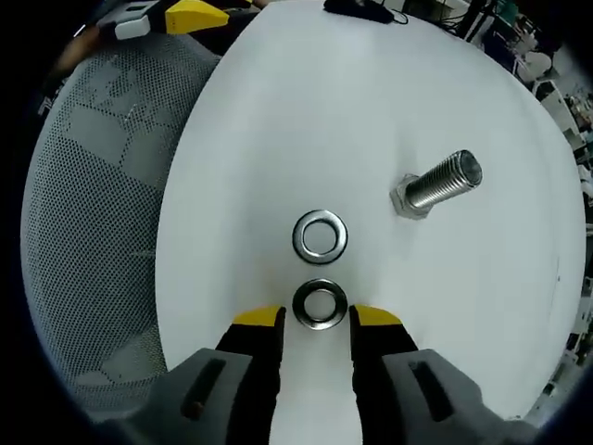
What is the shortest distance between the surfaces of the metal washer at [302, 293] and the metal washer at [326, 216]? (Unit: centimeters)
1.0 centimetres.

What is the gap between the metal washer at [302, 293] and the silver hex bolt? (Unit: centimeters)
6.2 centimetres.

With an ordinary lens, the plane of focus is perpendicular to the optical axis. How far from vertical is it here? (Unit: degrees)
81 degrees.

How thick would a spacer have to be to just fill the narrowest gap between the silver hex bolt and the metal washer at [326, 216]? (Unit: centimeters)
3.5 centimetres.

